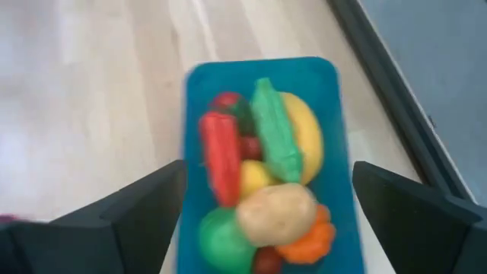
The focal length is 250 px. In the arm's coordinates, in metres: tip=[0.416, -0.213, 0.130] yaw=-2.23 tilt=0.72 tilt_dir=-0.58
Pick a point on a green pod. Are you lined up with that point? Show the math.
Green pod: pixel (283, 158)
Going straight down, the gripper lands at: (264, 195)
Gap right in the image ≈ 0.016 m
Gap up in the image ≈ 0.031 m
Image right, in the arm's axes = (cos(yaw), sin(yaw)) = (cos(-2.23), sin(-2.23)) = (-0.612, -0.790)
Image up, in the arm's axes = (-sin(yaw), cos(yaw)) = (0.790, -0.612)
Move = gap right × image right + gap up × image up = 0.016 × (-0.612, -0.790) + 0.031 × (0.790, -0.612) = (0.015, -0.032) m
New position = tip + move = (0.416, -0.213) + (0.015, -0.032) = (0.431, -0.245) m
Length of the move = √(0.015² + (-0.032)²) = 0.035 m
Lined up (within 0.02 m)? 0.035 ≥ 0.02, so no
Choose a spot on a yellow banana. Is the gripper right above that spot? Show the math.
Yellow banana: pixel (308, 135)
Going straight down, the gripper lands at: (264, 195)
Gap right in the image ≈ 0.040 m
Gap up in the image ≈ 0.054 m
Image right, in the arm's axes = (cos(yaw), sin(yaw)) = (cos(-2.23), sin(-2.23)) = (-0.612, -0.790)
Image up, in the arm's axes = (-sin(yaw), cos(yaw)) = (0.790, -0.612)
Move = gap right × image right + gap up × image up = 0.040 × (-0.612, -0.790) + 0.054 × (0.790, -0.612) = (0.018, -0.065) m
New position = tip + move = (0.416, -0.213) + (0.018, -0.065) = (0.434, -0.278) m
Length of the move = √(0.018² + (-0.065)²) = 0.067 m
Lined up (within 0.02 m)? 0.067 ≥ 0.02, so no
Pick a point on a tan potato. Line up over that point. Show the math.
Tan potato: pixel (276, 213)
Going straight down, the gripper lands at: (264, 195)
Gap right in the image ≈ 0.008 m
Gap up in the image ≈ -0.012 m
Image right, in the arm's axes = (cos(yaw), sin(yaw)) = (cos(-2.23), sin(-2.23)) = (-0.612, -0.790)
Image up, in the arm's axes = (-sin(yaw), cos(yaw)) = (0.790, -0.612)
Move = gap right × image right + gap up × image up = 0.008 × (-0.612, -0.790) + (-0.012) × (0.790, -0.612) = (-0.014, 0.001) m
New position = tip + move = (0.416, -0.213) + (-0.014, 0.001) = (0.402, -0.212) m
Length of the move = √((-0.014)² + 0.001²) = 0.014 m
Lined up before the move (within 0.02 m)? 0.014 < 0.02, so yes
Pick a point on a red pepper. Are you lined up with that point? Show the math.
Red pepper: pixel (218, 126)
Going straight down, the gripper lands at: (264, 195)
Gap right in the image ≈ -0.034 m
Gap up in the image ≈ 0.053 m
Image right, in the arm's axes = (cos(yaw), sin(yaw)) = (cos(-2.23), sin(-2.23)) = (-0.612, -0.790)
Image up, in the arm's axes = (-sin(yaw), cos(yaw)) = (0.790, -0.612)
Move = gap right × image right + gap up × image up = -0.034 × (-0.612, -0.790) + 0.053 × (0.790, -0.612) = (0.063, -0.006) m
New position = tip + move = (0.416, -0.213) + (0.063, -0.006) = (0.479, -0.219) m
Length of the move = √(0.063² + (-0.006)²) = 0.063 m
Lined up (within 0.02 m)? 0.063 ≥ 0.02, so no
